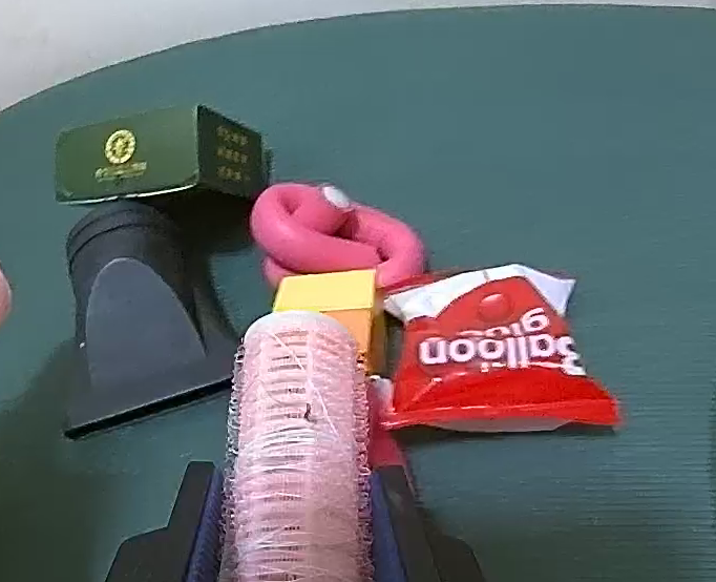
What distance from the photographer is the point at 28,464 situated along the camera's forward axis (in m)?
0.20

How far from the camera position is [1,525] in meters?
0.19

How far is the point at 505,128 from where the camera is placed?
0.881 ft

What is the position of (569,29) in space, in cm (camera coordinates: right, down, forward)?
(10.9, -13.1, 29.6)

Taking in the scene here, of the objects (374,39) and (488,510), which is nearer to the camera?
(488,510)

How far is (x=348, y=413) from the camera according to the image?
12.3cm

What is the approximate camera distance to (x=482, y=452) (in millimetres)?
181

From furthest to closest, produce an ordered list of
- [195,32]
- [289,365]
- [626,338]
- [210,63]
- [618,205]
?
[195,32]
[210,63]
[618,205]
[626,338]
[289,365]

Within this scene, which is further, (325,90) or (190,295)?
(325,90)

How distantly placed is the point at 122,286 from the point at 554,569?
0.538ft

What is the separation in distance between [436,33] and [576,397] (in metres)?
0.22

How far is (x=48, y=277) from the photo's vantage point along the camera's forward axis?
0.27 meters

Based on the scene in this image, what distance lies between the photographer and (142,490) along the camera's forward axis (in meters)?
0.19

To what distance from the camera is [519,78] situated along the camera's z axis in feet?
0.93

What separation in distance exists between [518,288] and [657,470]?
0.07m

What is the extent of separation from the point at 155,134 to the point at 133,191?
0.02 m

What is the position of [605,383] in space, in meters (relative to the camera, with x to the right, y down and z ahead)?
(0.078, 0.028, 0.191)

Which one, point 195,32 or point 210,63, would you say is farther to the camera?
point 195,32

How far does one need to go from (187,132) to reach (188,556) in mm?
165

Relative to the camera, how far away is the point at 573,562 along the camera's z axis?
0.501ft

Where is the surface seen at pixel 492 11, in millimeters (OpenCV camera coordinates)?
(73, -147, 314)

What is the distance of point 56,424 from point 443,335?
14.3 centimetres

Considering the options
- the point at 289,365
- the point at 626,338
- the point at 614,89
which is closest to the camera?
the point at 289,365
